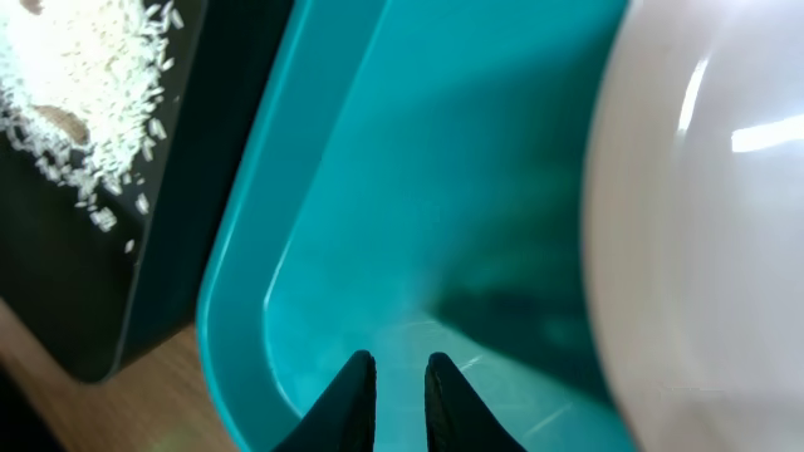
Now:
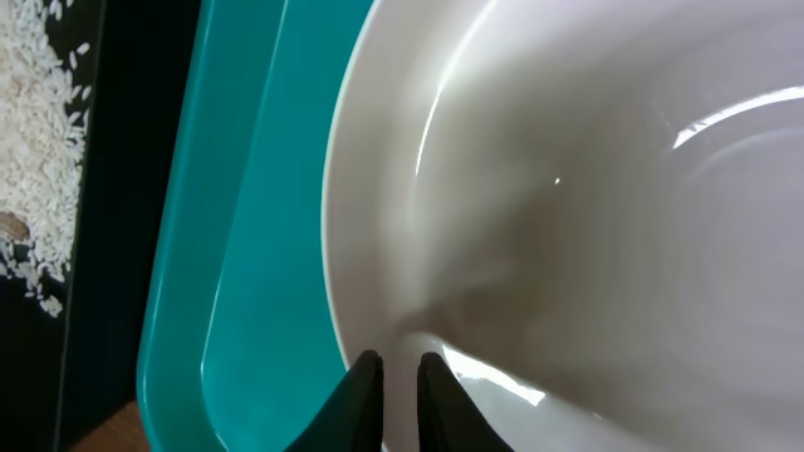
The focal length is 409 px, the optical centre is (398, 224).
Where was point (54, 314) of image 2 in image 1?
[106, 228]
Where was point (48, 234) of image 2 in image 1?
[109, 140]
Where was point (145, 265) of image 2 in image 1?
[227, 179]
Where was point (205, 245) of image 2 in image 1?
[294, 166]
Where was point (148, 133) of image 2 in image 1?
[261, 19]
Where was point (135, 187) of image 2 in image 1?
[236, 82]
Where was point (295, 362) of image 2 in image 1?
[379, 308]
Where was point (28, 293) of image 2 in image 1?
[79, 202]
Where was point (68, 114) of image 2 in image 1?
[146, 6]
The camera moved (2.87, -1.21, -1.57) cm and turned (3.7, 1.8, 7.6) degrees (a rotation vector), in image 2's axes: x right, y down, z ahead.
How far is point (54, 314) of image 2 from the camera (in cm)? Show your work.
Same point in image 1: (106, 228)
Lens distortion: small
Corrected for the turn = (106, 228) rotated by (-3.7, -1.8, -7.6) degrees = (89, 295)
Shift in x = 89 - 54 = 35 px
Pixels from centre = 89 - 398 = -309 px
Depth = (focal length · move right - pixels from centre · move ahead) / shift = (409 · 2.87 - (-309) · (-1.57)) / 35 = (1173.83 - 485.13) / 35 = 688.7 / 35 = 19.7 cm
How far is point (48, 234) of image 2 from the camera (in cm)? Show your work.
Same point in image 1: (109, 140)
Lens distortion: small
Corrected for the turn = (109, 140) rotated by (-3.7, -1.8, -7.6) degrees = (85, 206)
Shift in x = 85 - 48 = 37 px
Pixels from centre = 85 - 398 = -313 px
Depth = (focal length · move right - pixels from centre · move ahead) / shift = (409 · 2.87 - (-313) · (-1.57)) / 37 = (1173.83 - 491.41) / 37 = 682.42 / 37 = 18.4 cm
